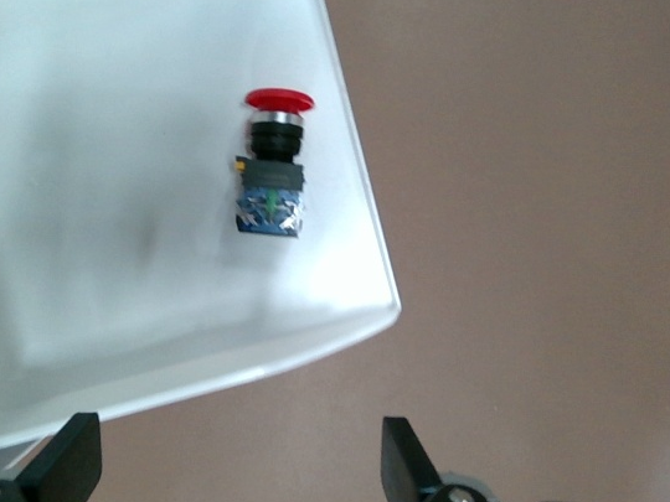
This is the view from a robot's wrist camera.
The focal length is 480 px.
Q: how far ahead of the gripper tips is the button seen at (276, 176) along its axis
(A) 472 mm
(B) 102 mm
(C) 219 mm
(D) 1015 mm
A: B
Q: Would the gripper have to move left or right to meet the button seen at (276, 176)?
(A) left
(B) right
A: B
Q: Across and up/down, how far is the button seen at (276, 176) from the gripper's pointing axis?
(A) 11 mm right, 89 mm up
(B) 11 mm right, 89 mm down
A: A
